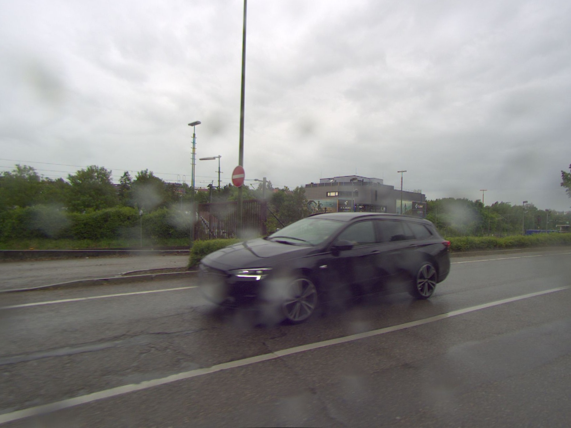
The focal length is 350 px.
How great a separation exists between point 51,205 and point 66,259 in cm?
3899

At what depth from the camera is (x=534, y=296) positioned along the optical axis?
6316 mm

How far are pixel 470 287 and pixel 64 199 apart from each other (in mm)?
53871

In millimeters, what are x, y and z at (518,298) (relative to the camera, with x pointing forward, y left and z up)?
(6263, -4141, -1454)

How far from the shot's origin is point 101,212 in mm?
45764

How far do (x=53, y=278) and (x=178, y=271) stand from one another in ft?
7.72

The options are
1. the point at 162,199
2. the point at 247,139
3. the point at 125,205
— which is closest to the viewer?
the point at 247,139

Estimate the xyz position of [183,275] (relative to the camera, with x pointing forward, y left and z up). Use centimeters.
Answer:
(748, 218, -126)

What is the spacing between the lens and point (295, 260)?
510cm

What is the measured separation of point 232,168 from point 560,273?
9024 millimetres

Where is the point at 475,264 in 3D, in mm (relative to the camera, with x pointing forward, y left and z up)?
(10311, -5582, -1411)

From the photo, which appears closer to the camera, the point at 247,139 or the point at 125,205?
the point at 247,139

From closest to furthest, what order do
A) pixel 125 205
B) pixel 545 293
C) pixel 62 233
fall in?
1. pixel 545 293
2. pixel 62 233
3. pixel 125 205

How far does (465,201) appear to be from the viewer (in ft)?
164

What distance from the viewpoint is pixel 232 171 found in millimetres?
10091

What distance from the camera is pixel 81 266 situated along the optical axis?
30.0 ft

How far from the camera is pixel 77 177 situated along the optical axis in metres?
53.1

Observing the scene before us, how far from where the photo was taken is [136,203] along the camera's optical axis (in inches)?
2154

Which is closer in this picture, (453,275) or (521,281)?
(453,275)

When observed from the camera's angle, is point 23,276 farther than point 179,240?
No

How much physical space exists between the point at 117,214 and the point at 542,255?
46960mm

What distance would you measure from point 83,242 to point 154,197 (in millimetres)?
13327

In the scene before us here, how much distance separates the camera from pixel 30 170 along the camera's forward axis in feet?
155
